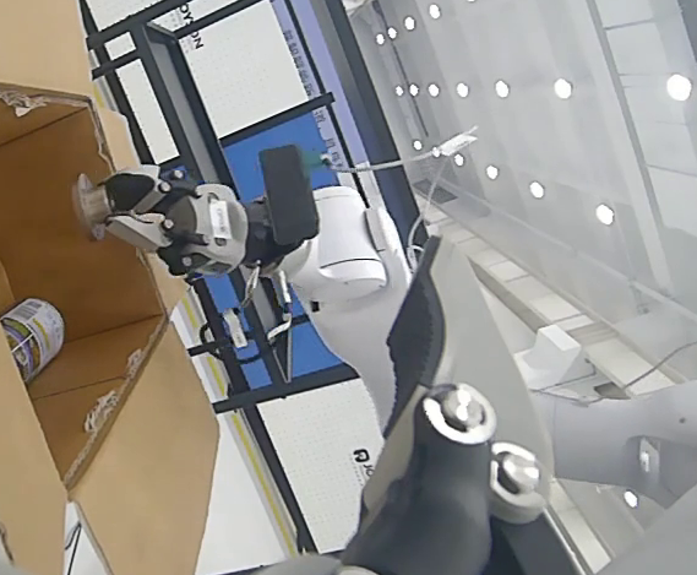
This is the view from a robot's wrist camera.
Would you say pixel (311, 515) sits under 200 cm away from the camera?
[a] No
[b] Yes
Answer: a
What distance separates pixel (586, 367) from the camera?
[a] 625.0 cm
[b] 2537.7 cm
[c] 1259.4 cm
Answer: a
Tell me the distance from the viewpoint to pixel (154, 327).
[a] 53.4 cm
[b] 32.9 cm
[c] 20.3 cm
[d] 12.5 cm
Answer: a
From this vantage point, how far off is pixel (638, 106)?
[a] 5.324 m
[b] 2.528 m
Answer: a
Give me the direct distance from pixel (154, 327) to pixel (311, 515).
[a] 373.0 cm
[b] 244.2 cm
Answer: a
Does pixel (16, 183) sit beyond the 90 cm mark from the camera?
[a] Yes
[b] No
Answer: b
